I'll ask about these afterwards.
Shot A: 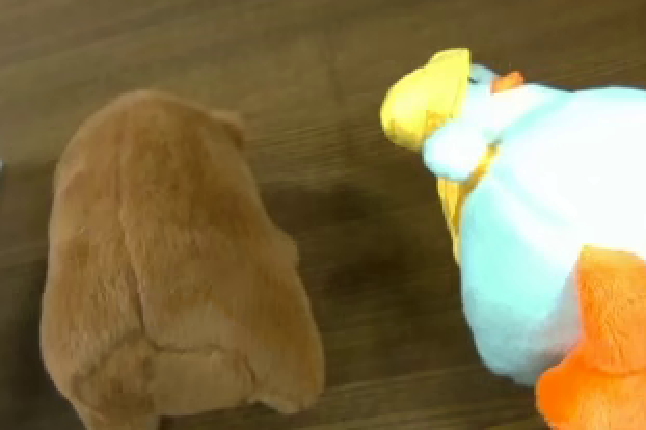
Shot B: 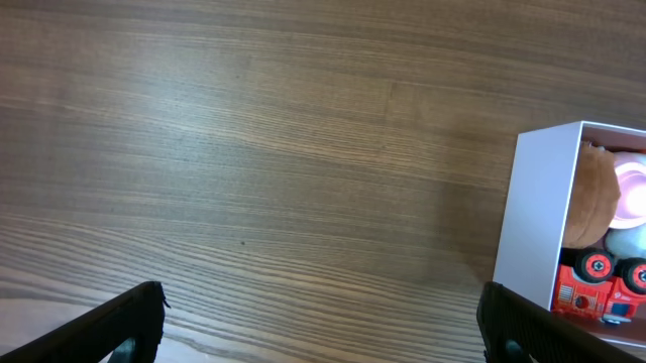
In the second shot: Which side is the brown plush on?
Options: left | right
right

